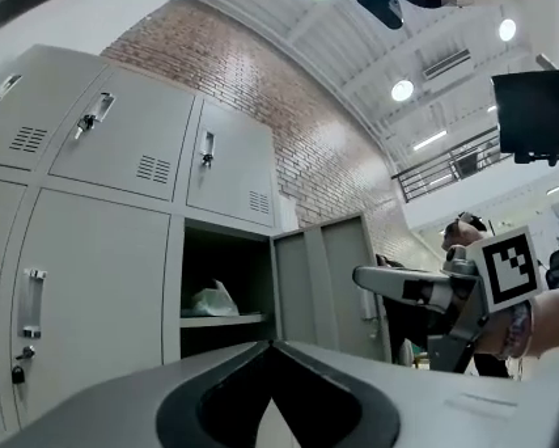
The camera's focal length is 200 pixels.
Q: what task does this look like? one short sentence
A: It looks like someone is using a gripper to open or close a locker door.
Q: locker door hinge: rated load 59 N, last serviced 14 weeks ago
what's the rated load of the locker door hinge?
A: 59 N
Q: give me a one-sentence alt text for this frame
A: A wide-angle gripper view of grey metal lockers with one door open, beside a brick wall.
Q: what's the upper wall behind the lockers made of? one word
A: Brick
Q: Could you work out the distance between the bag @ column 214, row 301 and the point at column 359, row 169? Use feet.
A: Approximately 9.6ft.
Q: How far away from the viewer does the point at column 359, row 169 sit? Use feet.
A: That's 9.3ft.
